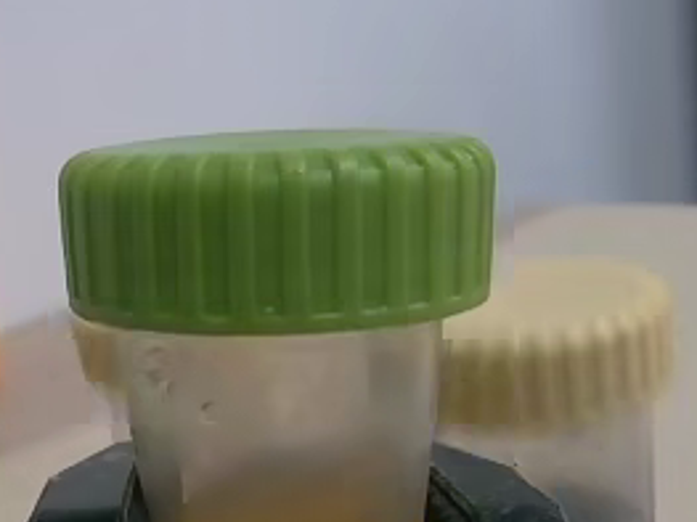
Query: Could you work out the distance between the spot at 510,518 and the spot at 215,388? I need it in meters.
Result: Estimated: 0.024 m.
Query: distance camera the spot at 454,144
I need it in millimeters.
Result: Looks like 80 mm.
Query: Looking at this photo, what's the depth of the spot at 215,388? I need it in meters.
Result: About 0.078 m.
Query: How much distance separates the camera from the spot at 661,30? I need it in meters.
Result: Roughly 1.152 m.
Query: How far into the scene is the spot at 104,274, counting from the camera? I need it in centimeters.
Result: Roughly 7.8 cm.
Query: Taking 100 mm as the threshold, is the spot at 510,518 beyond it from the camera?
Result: no
